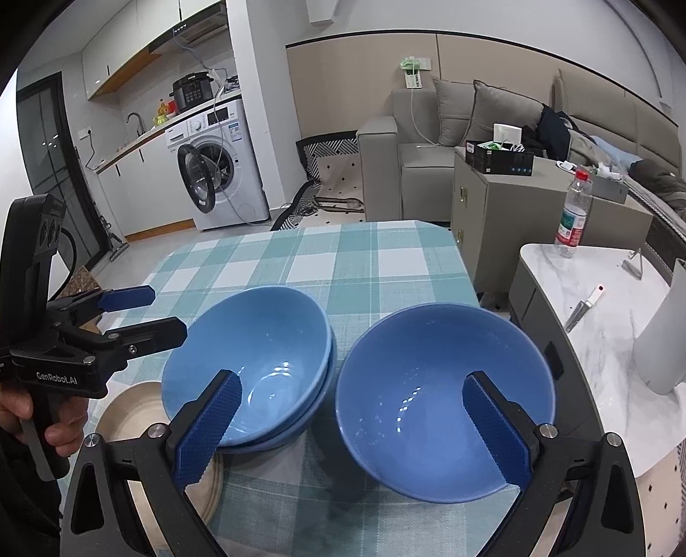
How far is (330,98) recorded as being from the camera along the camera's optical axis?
1638 millimetres

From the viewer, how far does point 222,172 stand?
1.511 metres

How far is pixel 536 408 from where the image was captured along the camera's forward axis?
149 mm

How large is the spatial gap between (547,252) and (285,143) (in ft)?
5.264

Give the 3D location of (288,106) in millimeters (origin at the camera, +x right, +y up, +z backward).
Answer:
(-385, 1203, -1585)

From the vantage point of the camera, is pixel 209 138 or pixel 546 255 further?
pixel 209 138

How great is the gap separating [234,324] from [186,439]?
0.233 metres

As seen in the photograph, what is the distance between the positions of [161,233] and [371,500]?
2595mm

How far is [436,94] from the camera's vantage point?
1.364 meters

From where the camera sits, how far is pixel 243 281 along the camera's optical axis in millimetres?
462

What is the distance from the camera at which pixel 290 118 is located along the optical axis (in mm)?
1636

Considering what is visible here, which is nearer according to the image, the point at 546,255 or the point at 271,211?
the point at 546,255

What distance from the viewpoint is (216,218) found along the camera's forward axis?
173.0 centimetres

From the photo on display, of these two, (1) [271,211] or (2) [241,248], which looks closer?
(2) [241,248]

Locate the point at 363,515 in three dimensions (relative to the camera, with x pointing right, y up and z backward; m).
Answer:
(0.015, -0.203, -0.167)

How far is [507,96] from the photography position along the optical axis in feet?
3.150

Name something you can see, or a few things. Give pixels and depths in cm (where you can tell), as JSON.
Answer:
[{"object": "beige plate", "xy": [127, 417]}, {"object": "single blue bowl", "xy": [441, 403], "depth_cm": 22.7}]

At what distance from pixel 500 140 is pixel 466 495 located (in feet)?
3.292
